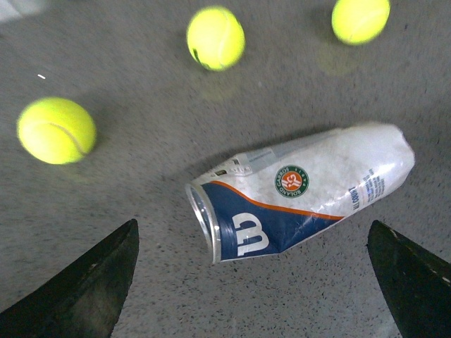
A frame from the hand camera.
Does the ball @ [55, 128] fall inside the left half of the frame?

yes

After mirroring the image left-to-right, on which side of the gripper, right or left, would the ball sit?

right

